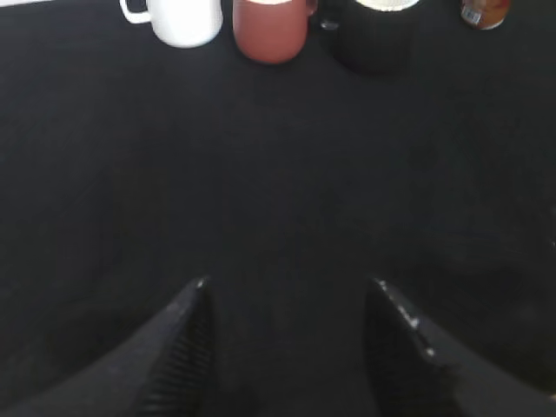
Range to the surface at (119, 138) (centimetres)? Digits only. 43.9
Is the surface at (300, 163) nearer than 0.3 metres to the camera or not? No.
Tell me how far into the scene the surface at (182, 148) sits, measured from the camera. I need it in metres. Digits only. 0.433
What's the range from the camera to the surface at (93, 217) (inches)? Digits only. 15.2
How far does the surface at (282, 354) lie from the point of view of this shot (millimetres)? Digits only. 321
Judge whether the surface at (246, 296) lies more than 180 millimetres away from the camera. Yes.
